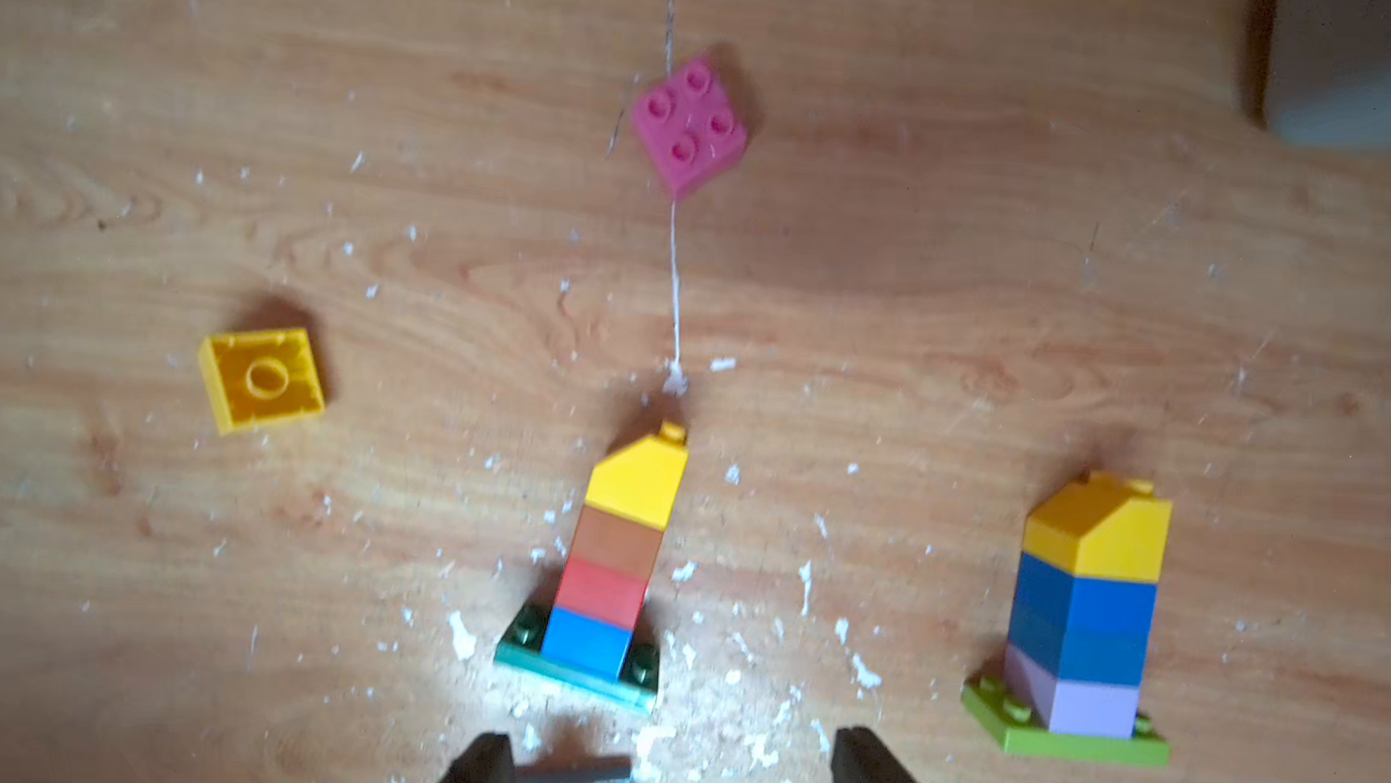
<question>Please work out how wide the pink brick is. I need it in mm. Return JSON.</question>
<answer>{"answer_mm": 34}</answer>
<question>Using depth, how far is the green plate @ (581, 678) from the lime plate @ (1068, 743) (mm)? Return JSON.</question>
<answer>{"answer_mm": 190}</answer>
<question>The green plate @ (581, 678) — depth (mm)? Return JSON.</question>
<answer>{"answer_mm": 206}</answer>
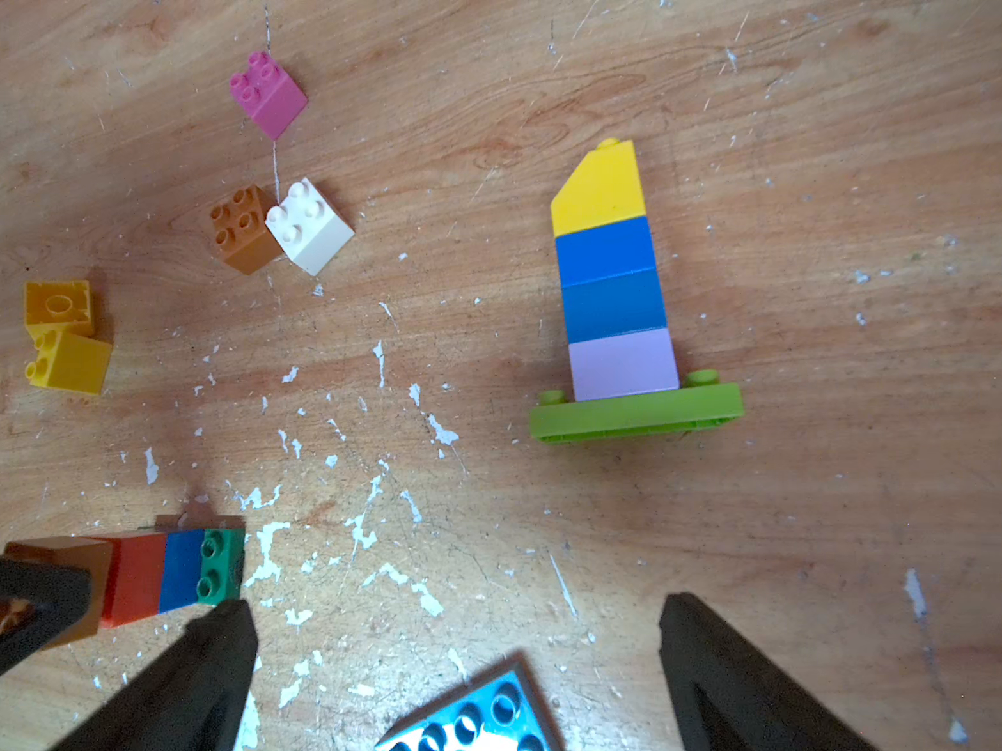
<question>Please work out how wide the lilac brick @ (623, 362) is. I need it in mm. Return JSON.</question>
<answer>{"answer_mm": 19}</answer>
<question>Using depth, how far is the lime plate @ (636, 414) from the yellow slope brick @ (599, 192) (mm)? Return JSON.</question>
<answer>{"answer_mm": 77}</answer>
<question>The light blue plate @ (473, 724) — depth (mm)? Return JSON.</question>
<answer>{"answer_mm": 153}</answer>
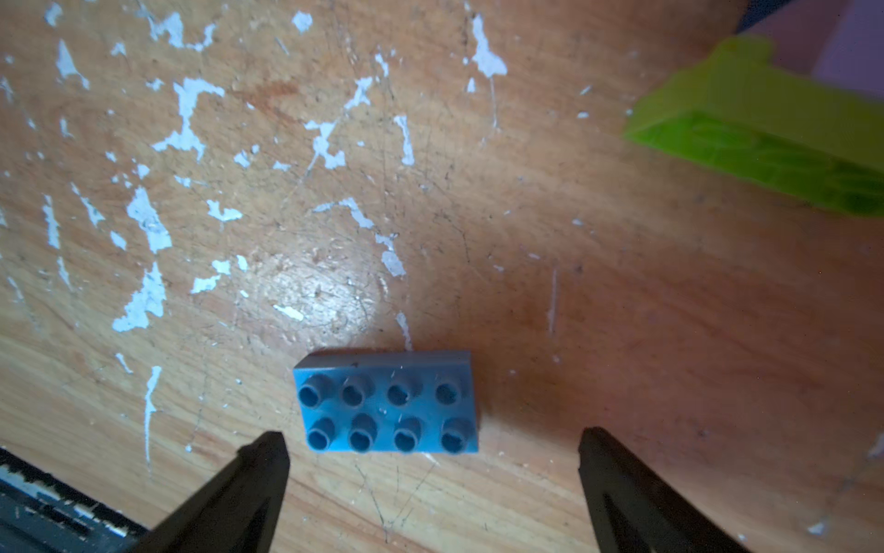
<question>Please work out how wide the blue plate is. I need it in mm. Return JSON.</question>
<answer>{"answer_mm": 34}</answer>
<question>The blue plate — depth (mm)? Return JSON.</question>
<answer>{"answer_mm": 108}</answer>
